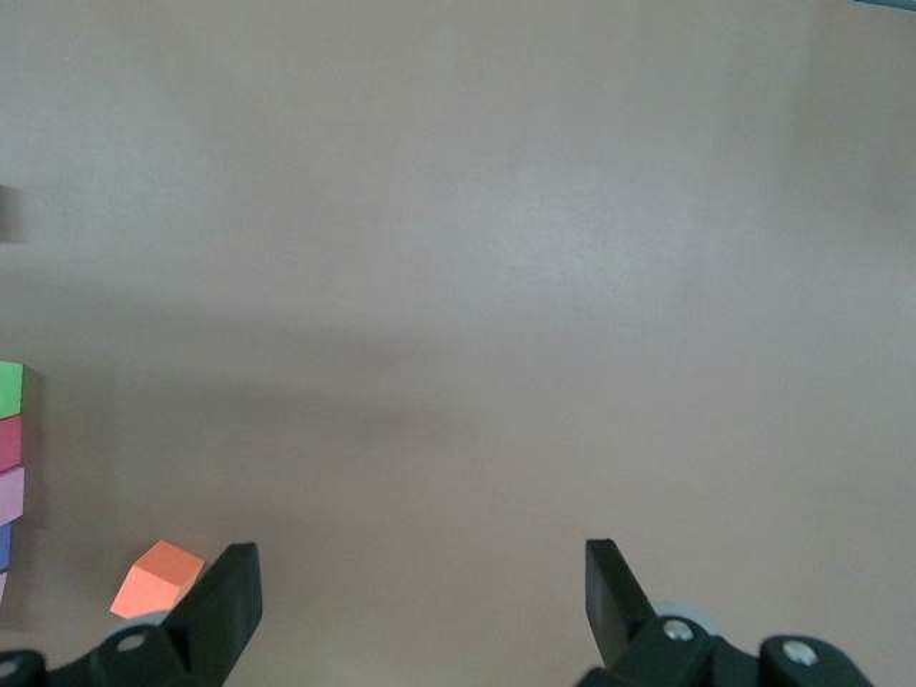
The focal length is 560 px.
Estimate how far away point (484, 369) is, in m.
0.640
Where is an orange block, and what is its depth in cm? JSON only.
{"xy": [161, 578], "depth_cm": 62.1}
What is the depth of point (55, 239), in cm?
62.3
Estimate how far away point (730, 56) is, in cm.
59.2
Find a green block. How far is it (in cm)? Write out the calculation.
Location: (10, 371)
Endpoints: (11, 362), (11, 415)
Apparent span = 415 - 362 = 53 px
Actual span ≈ 6.1 cm
Distance = focal length · actual span / apparent span = 560 · 6.1 / 53 = 64.5 cm
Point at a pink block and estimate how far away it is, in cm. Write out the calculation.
Location: (10, 428)
Endpoints: (11, 417), (11, 467)
Apparent span = 467 - 417 = 50 px
Actual span ≈ 5.9 cm
Distance = focal length · actual span / apparent span = 560 · 5.9 / 50 = 66.1 cm
